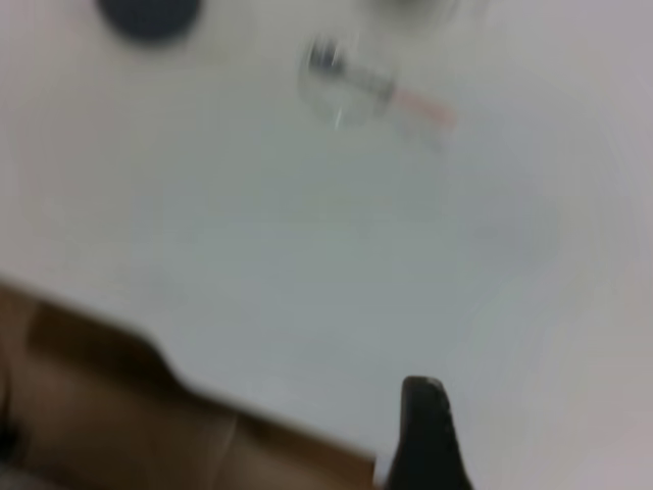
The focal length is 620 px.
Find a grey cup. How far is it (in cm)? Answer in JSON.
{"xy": [149, 15], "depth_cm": 53.8}
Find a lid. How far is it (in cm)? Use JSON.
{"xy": [341, 86], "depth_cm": 53.7}
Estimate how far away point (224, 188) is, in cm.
51.4
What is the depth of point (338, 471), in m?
0.460
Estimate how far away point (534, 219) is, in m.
0.518
